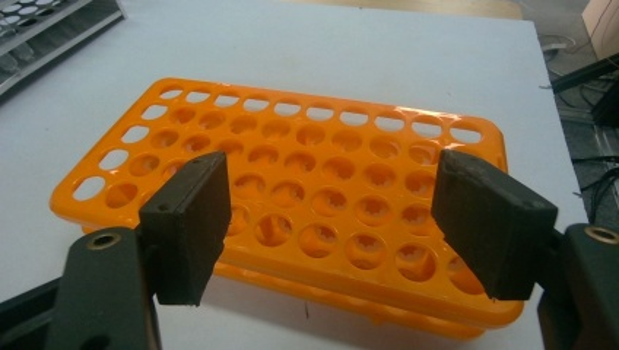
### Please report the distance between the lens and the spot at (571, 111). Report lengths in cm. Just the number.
123.2

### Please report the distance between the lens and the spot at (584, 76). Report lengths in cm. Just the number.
118.9

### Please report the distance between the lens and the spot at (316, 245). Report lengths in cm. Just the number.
15.2

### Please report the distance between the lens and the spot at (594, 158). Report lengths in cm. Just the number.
108.2

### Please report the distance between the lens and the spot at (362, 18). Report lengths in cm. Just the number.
38.1

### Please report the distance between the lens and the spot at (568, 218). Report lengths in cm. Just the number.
20.0

